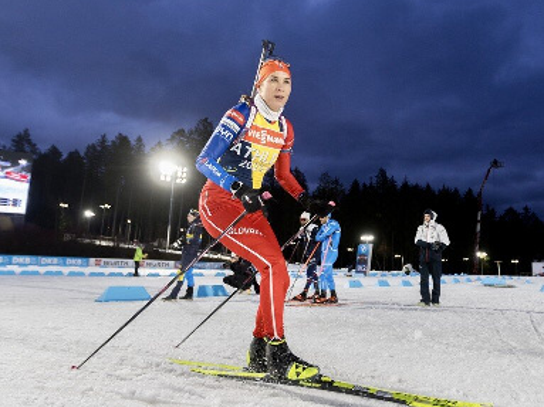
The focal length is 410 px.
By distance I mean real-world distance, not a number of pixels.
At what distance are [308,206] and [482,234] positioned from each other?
80.9 meters

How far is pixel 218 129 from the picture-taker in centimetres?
329

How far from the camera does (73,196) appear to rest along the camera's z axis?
7663cm

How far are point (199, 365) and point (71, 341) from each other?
1.65 meters

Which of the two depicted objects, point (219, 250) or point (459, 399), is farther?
point (219, 250)

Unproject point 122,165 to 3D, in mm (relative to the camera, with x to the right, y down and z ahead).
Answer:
(-24204, -6378, 71003)

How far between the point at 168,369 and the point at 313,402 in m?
1.22

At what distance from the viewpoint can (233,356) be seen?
358 centimetres

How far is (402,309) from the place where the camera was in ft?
24.1

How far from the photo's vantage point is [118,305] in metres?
7.69

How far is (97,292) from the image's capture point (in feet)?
35.2

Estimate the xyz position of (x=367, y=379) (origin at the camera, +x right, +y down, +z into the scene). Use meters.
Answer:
(0.68, 1.25, 2.84)

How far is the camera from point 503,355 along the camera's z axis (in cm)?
347

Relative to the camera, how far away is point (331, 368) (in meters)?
3.19

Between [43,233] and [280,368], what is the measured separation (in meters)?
56.5

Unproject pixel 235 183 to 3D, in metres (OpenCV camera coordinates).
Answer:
(-0.25, -0.15, 3.01)

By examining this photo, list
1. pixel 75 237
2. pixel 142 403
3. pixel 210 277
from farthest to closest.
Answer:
pixel 75 237 > pixel 210 277 > pixel 142 403

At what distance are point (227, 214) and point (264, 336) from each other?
3.22 ft

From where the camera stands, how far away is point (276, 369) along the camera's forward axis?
9.14ft

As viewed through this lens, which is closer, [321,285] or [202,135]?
[321,285]

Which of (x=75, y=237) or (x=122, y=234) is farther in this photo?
(x=122, y=234)

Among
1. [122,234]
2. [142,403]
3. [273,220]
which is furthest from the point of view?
[122,234]

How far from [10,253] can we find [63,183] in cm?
4096
